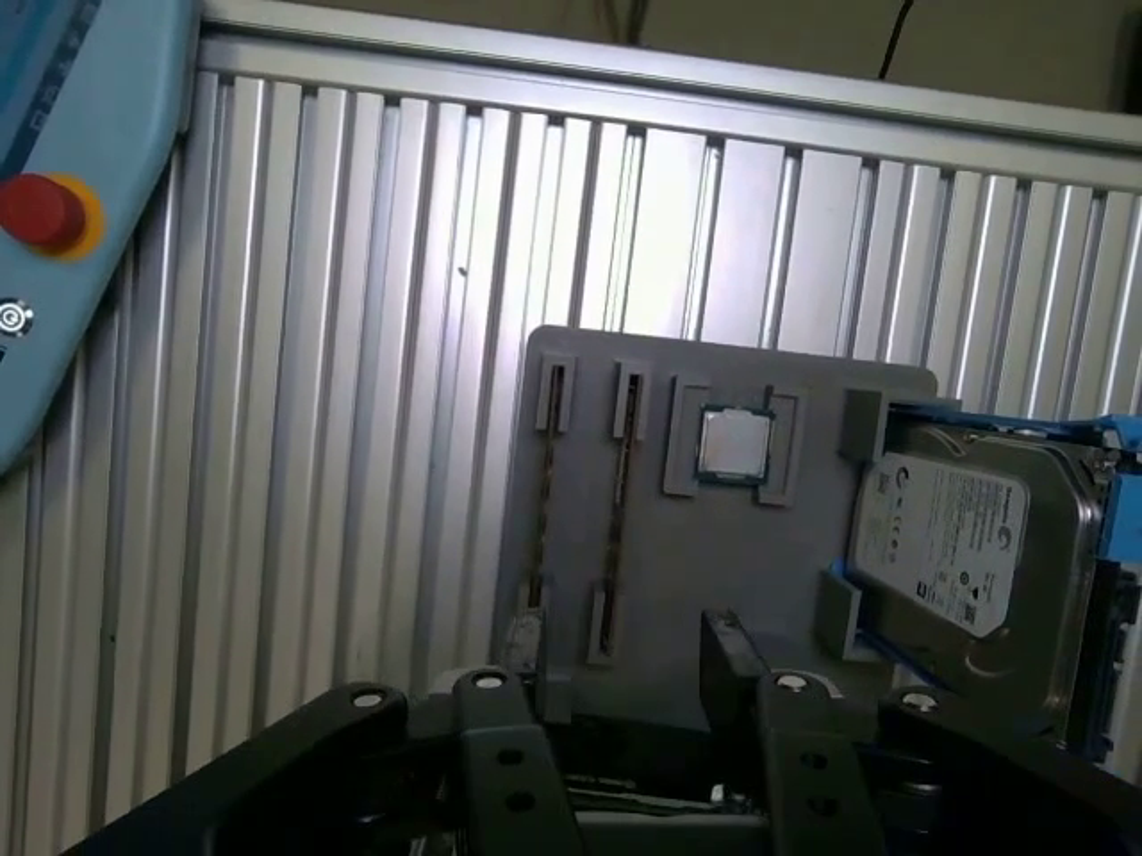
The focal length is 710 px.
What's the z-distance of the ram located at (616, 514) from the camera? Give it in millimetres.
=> The camera sees the ram located at (616, 514) at a depth of 349 mm.
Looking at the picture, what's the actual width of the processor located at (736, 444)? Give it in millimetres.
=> In reality, the processor located at (736, 444) is 33 mm wide.
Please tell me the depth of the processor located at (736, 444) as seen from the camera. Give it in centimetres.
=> Along the camera's viewing axis, the processor located at (736, 444) is 34.0 cm out.
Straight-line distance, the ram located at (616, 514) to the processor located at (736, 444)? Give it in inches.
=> A string stretched from the ram located at (616, 514) to the processor located at (736, 444) would measure 2.6 in.
